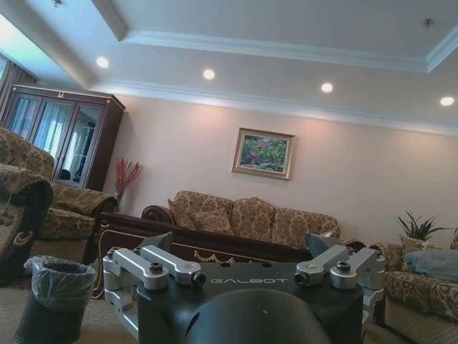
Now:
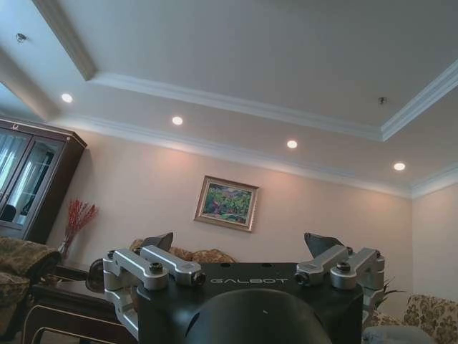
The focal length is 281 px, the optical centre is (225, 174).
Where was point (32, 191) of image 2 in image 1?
[82, 153]
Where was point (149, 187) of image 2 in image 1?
[187, 143]
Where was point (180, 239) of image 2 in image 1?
[220, 190]
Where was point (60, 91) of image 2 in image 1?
[96, 55]
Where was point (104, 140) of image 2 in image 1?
[140, 101]
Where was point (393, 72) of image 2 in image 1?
out of view
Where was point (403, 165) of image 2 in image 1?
[451, 99]
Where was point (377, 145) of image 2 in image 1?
[421, 77]
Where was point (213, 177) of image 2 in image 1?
[248, 129]
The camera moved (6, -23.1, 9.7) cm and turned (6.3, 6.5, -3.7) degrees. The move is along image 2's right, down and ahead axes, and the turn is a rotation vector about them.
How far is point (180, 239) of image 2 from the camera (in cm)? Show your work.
Match in image 1: (220, 190)
Lens distortion: small
With the camera's turn undone = (220, 190) rotated by (-6.3, -6.5, 3.7) degrees = (186, 220)
Disparity in y = 220 − 239 = -19 px
Pixels from centre = 220 − 174 = 46 px
Depth = (focal length × move down − pixels from centre × move ahead) / disparity = (281 × (-23.1) − 46 × 9.7) / (-19) = (-6491.1 − 446.2) / (-19) = -6937.3 / (-19) = 365.1 cm
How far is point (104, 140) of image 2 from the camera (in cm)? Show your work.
Match in image 1: (140, 101)
Lens distortion: small
With the camera's turn undone = (140, 101) rotated by (-6.3, -6.5, 3.7) degrees = (110, 125)
Disparity in y = 125 − 140 = -15 px
Pixels from centre = 125 − 174 = -49 px
Depth = (focal length × move down − pixels from centre × move ahead) / disparity = (281 × (-23.1) − (-49) × 9.7) / (-15) = (-6491.1 − (-475.3)) / (-15) = -6015.8 / (-15) = 401.1 cm
